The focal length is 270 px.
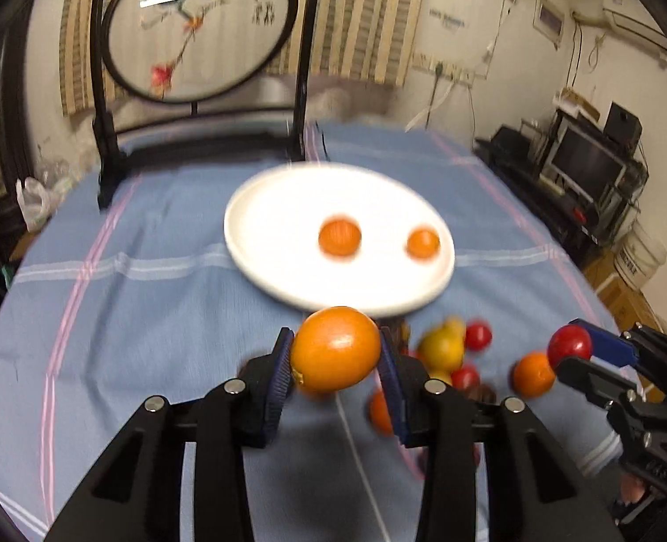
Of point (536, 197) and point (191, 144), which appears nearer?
point (191, 144)

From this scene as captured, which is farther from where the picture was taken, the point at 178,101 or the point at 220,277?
the point at 178,101

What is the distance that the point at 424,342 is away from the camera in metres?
0.207

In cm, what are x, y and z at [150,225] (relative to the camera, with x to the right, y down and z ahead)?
(-23.5, -5.8, 28.9)

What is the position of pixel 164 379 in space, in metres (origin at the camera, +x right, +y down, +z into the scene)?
(-0.134, 0.087, 0.173)

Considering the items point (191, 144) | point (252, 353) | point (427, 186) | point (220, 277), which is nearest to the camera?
point (252, 353)

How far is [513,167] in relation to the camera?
941 millimetres

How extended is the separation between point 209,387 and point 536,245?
487mm

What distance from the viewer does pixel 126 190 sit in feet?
1.116

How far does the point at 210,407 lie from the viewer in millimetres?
66

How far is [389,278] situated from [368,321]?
6.94 inches

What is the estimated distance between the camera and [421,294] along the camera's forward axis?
230mm

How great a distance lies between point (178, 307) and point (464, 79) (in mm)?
1389

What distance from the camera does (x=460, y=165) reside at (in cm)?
53.6

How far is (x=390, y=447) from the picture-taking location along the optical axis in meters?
0.165

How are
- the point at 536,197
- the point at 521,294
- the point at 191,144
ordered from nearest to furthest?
the point at 521,294 < the point at 191,144 < the point at 536,197

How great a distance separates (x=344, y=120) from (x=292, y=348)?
1.151 m

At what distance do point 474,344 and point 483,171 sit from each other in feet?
1.572

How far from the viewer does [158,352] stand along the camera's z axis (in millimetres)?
187

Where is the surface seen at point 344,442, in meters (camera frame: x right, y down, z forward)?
(0.007, 0.122, 0.165)

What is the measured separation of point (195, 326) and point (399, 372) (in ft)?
0.621

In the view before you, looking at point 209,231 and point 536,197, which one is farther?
point 536,197

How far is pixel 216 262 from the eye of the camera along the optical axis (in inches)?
10.13
